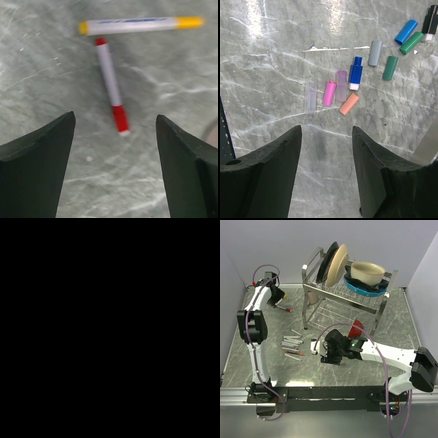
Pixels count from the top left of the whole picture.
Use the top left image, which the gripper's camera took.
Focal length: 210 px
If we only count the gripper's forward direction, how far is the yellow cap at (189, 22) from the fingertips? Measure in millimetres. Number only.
105
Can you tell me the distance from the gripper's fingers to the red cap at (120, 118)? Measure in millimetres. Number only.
79
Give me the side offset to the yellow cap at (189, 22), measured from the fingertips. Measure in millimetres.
right by 71
